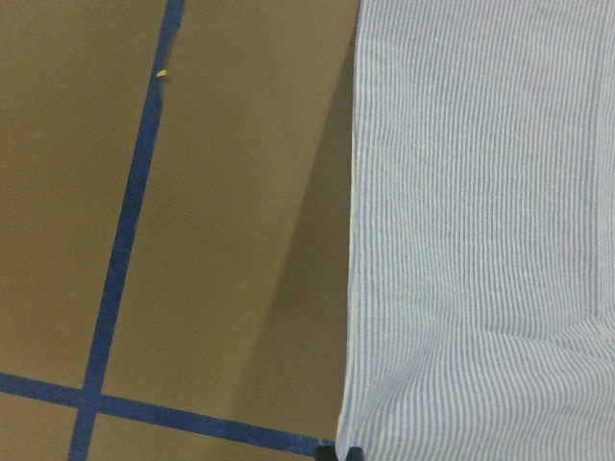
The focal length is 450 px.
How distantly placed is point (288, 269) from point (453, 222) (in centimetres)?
8.9

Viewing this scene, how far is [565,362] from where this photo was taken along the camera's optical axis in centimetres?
21.7

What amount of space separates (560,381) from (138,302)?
211mm

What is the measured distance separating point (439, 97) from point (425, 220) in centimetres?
6.5

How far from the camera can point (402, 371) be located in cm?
19.3

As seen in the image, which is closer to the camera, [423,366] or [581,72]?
[423,366]

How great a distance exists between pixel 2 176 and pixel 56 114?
4.2cm

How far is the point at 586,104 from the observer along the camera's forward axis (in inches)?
9.20

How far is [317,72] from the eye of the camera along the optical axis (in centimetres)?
23.5

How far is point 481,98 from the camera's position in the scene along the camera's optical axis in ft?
0.768

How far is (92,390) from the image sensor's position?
230mm

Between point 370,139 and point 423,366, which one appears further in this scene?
point 370,139

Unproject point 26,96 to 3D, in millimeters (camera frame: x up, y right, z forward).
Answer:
(71, -147, 232)

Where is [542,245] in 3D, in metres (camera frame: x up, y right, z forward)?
(-0.006, 0.122, 0.232)

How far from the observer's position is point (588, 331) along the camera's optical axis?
22.6 cm

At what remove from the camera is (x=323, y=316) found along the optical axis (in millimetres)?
233

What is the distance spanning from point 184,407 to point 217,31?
0.645ft

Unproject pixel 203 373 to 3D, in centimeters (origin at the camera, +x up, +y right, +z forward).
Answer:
(-7.3, -5.4, 23.2)

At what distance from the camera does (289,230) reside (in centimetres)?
23.3

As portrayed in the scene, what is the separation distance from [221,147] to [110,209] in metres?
0.066

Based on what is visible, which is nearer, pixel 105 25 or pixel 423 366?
pixel 423 366
